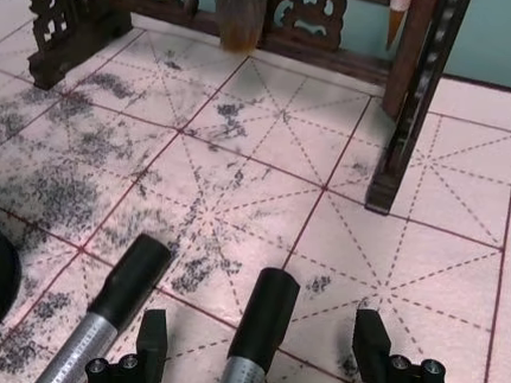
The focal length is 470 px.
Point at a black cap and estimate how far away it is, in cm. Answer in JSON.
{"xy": [261, 331], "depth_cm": 19.7}
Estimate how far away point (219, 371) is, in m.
0.201
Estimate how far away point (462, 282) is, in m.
0.227
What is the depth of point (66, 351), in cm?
19.4
